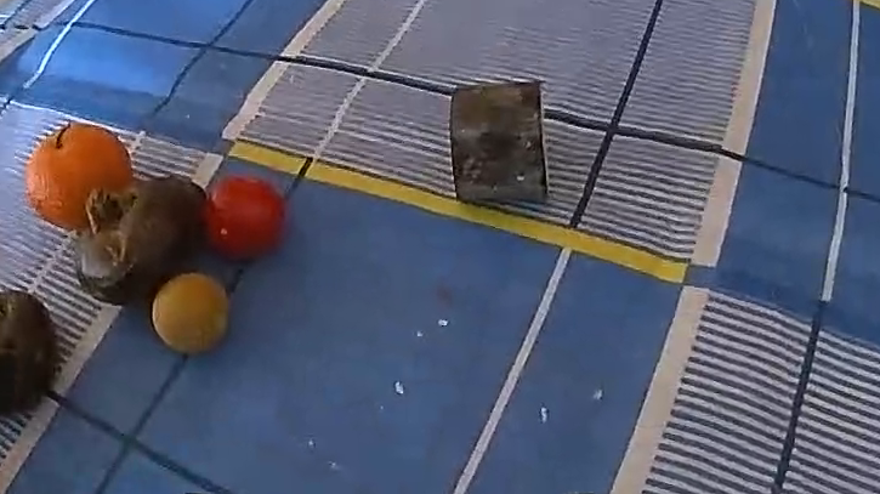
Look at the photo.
From the lens, the small orange fruit at <83, 160> is about 0.24 meters away.
